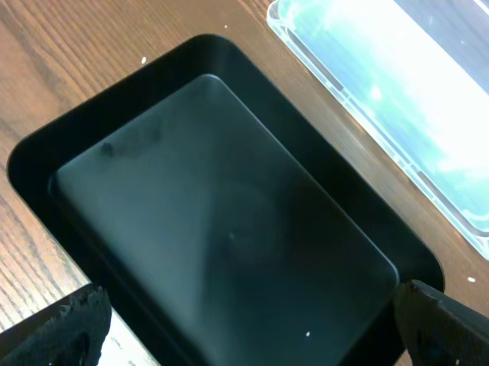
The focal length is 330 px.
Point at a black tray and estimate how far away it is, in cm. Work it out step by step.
Pixel: (205, 207)
Opposite edges: (128, 323), (327, 143)
Apparent span = sqrt((327 - 128)^2 + (323 - 143)^2) = 268 px
Real span: about 19.1 cm
Distance from the camera = focal length * real span / apparent span = 330 * 19.1 / 268 = 23.5 cm
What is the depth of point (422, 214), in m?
0.296
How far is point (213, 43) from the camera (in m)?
0.264
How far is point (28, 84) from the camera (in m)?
0.261
